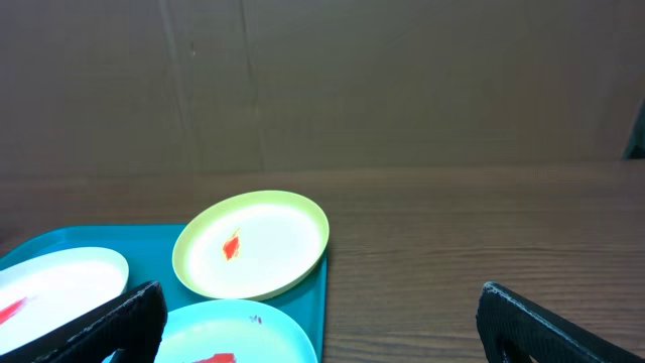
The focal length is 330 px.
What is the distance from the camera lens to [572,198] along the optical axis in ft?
1.55

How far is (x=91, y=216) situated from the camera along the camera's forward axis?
1.737ft

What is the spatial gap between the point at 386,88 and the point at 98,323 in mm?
577

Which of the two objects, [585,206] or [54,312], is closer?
[54,312]

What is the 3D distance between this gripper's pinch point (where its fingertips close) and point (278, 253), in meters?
0.31

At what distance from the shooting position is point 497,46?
0.54 m

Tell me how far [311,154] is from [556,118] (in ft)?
1.48

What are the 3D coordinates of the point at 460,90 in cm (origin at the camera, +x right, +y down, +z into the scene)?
(24.8, -15.9, 57.5)

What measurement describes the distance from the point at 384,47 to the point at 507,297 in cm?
54.5

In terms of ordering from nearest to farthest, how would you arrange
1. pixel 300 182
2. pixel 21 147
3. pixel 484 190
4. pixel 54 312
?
1. pixel 54 312
2. pixel 484 190
3. pixel 300 182
4. pixel 21 147

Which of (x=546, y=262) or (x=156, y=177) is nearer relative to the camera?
(x=546, y=262)

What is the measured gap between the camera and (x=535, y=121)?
0.59 metres

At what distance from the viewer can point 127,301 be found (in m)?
0.08

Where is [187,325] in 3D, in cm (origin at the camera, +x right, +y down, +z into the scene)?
(-12.0, 13.2, 29.5)

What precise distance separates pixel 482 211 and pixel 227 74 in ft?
1.59

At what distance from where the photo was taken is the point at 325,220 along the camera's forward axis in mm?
402

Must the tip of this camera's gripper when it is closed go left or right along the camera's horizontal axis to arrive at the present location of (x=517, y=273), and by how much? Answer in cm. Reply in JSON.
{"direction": "right", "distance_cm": 21.1}

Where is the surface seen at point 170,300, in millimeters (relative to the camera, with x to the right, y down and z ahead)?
(-157, 128, 343)

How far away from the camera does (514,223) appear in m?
0.43

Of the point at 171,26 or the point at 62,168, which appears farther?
the point at 62,168

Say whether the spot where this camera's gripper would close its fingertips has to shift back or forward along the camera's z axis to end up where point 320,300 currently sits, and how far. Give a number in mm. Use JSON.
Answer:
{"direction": "forward", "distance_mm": 221}

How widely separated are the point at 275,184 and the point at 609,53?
1.959ft

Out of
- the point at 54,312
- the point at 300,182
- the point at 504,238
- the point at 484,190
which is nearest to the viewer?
the point at 54,312

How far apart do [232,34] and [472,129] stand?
0.47 m

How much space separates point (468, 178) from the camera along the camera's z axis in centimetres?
55.1

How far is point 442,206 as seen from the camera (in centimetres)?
47.9

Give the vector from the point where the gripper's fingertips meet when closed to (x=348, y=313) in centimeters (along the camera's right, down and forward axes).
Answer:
(2.8, 9.3, 22.0)
